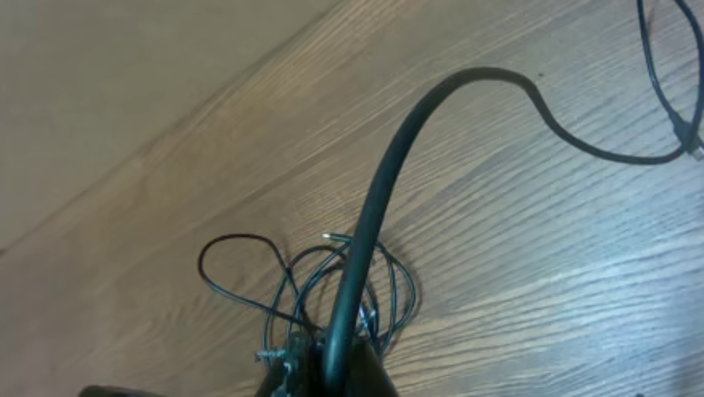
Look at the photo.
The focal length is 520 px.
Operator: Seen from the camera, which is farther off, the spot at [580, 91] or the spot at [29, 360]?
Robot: spot at [29, 360]
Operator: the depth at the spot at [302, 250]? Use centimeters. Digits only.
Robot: 60.3
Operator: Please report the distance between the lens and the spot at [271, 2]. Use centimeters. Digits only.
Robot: 59.0
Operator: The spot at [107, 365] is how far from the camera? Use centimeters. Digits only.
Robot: 77.9
